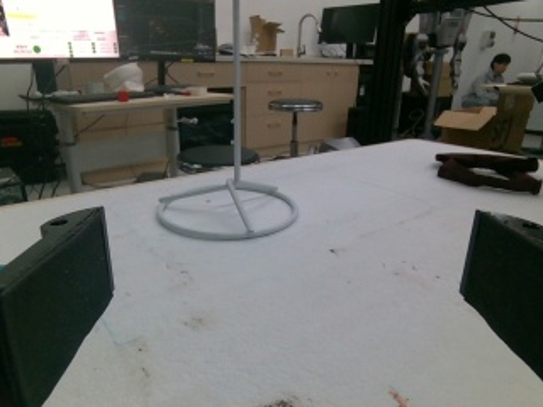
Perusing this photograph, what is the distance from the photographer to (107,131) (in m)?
2.33

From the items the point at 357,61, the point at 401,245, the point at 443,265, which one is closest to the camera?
the point at 443,265

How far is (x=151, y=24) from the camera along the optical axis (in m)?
1.76

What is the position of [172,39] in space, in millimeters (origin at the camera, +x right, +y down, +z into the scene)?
(-507, -834, 1844)

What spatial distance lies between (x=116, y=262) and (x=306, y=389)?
0.549 ft

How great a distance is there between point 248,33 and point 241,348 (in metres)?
3.45

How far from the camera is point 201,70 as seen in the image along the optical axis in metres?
2.69

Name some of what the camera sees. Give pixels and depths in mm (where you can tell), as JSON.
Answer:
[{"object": "bow tie", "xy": [487, 170]}, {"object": "stand", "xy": [228, 209], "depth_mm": 368}]

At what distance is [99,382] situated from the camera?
0.16 m

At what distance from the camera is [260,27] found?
3215 millimetres

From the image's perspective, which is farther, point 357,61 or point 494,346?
point 357,61

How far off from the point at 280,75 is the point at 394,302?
3103 mm

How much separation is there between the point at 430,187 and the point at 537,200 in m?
0.11

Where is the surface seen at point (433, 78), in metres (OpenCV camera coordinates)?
(1.508, -1.166, 3.523)

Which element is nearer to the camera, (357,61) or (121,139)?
(121,139)

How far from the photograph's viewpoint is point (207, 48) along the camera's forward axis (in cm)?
197.3

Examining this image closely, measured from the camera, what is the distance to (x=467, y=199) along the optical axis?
1.363 ft

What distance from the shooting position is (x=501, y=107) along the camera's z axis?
220.4 cm
